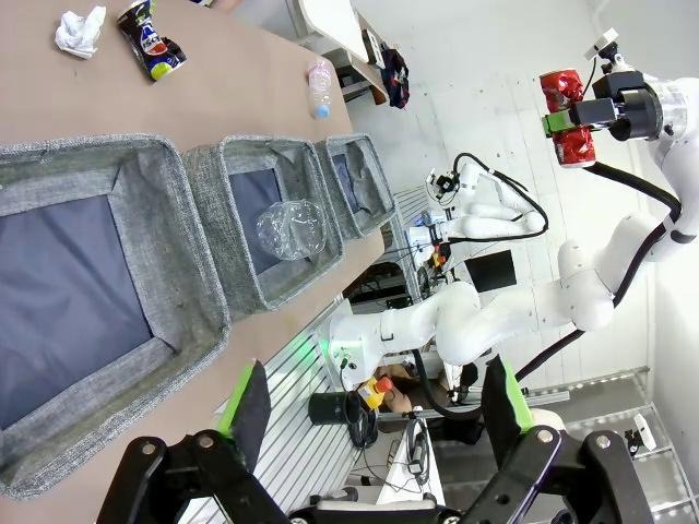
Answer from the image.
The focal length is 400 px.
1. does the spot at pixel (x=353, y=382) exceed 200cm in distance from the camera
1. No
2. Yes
1.
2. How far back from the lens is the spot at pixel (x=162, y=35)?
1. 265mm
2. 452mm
2.
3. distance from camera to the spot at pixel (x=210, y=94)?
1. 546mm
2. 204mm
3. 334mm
1.
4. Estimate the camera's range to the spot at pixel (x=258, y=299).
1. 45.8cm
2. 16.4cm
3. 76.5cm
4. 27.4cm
1.
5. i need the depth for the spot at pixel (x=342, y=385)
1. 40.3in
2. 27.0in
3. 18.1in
1.
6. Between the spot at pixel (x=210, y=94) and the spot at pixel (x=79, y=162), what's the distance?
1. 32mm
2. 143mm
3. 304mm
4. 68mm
3.
